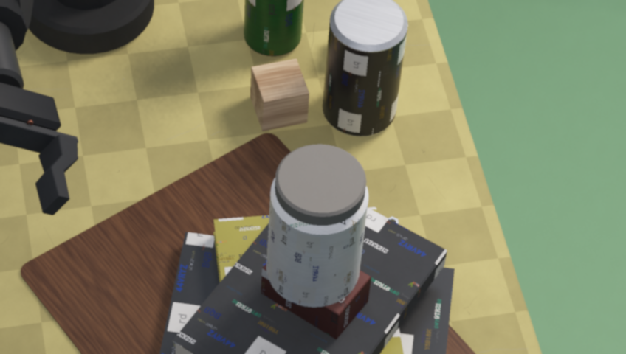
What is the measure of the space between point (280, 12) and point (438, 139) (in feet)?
0.589

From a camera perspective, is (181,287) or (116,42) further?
(116,42)

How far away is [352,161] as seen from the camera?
4.531 feet

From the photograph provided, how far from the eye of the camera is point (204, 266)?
1.558 m

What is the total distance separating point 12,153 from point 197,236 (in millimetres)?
189

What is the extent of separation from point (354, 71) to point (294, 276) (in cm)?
25.1

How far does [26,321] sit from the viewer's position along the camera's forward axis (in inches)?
60.45

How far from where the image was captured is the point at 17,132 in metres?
1.338

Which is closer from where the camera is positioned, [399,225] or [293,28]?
[399,225]

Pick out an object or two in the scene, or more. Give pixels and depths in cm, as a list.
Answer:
- block (279,94): 164.1 cm
- jar (317,225): 136.0 cm

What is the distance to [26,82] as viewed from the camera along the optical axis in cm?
168.8

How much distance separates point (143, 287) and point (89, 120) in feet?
0.608

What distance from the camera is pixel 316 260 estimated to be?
4.562 ft

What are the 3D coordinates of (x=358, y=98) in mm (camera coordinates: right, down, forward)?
(39, -67, 1623)

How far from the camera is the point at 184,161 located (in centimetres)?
164.3

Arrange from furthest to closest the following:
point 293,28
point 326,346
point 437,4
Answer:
point 437,4, point 293,28, point 326,346

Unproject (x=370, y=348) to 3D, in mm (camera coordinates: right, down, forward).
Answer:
(45, 133, 1470)

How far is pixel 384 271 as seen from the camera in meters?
1.515
